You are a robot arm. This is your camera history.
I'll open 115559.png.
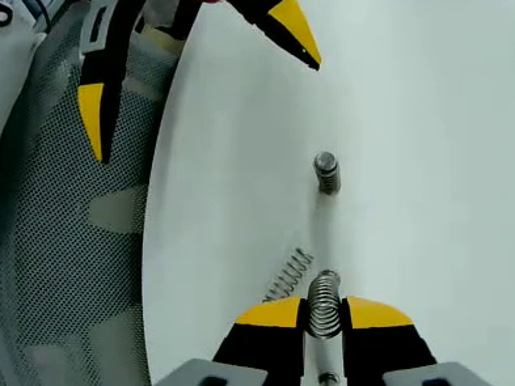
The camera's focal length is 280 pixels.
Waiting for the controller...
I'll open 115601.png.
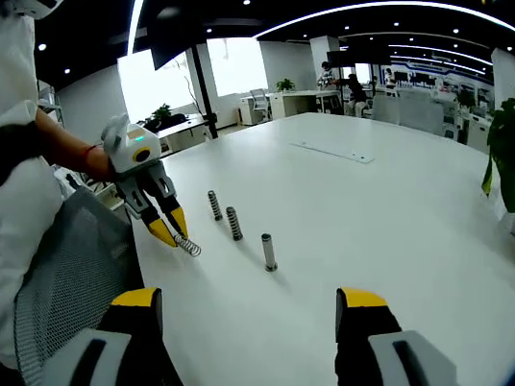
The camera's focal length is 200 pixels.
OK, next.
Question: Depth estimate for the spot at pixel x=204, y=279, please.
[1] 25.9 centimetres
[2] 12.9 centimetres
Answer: [1]

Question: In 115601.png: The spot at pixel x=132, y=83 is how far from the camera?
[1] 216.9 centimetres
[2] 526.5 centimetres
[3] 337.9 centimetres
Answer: [3]

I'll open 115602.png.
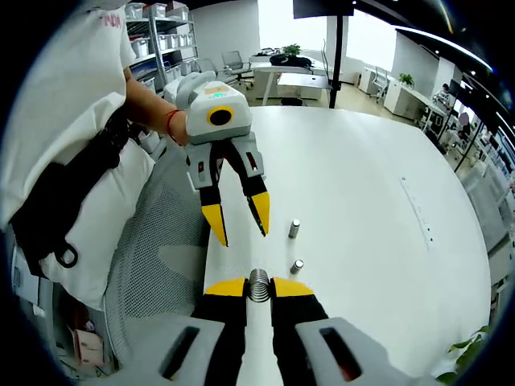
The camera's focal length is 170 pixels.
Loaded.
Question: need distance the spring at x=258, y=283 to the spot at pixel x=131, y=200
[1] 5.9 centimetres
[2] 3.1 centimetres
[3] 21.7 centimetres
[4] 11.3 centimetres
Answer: [3]

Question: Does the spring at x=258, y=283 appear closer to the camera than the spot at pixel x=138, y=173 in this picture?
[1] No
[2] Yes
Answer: [2]

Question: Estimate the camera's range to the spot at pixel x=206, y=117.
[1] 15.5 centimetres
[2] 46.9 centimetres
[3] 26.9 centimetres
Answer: [1]

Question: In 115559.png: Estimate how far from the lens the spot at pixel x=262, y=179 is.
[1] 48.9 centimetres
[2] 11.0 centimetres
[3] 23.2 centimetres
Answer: [3]

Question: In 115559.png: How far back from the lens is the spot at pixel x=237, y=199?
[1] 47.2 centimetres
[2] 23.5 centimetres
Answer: [2]

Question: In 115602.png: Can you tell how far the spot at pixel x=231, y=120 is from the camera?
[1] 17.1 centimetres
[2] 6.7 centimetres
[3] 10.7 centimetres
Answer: [1]

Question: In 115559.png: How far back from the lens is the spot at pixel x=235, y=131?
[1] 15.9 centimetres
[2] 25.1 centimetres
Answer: [2]

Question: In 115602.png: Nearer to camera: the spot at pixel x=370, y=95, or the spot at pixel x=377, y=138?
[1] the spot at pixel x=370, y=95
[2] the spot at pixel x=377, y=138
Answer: [2]

